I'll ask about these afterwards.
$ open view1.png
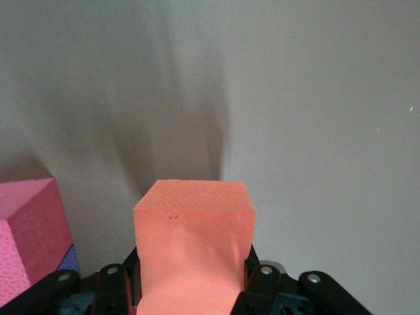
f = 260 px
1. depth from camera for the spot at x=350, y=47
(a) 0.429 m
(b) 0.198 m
(b) 0.198 m
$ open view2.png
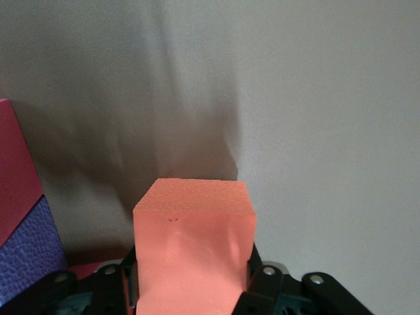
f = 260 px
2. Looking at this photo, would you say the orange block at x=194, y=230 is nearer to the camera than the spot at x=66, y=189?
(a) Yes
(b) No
(a) Yes
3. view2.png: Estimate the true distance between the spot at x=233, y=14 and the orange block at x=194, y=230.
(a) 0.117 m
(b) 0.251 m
(a) 0.117 m
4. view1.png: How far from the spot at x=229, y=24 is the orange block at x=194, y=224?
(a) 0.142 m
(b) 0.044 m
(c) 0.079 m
(a) 0.142 m
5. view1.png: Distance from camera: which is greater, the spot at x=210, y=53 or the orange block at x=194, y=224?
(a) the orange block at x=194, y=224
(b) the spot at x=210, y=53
(b) the spot at x=210, y=53
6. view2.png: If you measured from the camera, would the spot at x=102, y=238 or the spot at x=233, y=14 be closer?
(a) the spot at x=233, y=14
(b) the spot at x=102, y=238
(a) the spot at x=233, y=14
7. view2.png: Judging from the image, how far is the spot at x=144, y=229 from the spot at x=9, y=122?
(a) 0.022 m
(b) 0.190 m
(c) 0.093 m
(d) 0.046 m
(c) 0.093 m
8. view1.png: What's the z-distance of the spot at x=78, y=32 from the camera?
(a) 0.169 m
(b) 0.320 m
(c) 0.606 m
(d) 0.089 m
(a) 0.169 m
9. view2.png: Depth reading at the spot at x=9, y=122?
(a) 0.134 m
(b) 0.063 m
(a) 0.134 m
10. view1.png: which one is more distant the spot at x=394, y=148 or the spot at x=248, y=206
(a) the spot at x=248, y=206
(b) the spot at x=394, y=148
(b) the spot at x=394, y=148
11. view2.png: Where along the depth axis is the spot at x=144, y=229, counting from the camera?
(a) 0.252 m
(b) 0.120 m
(b) 0.120 m
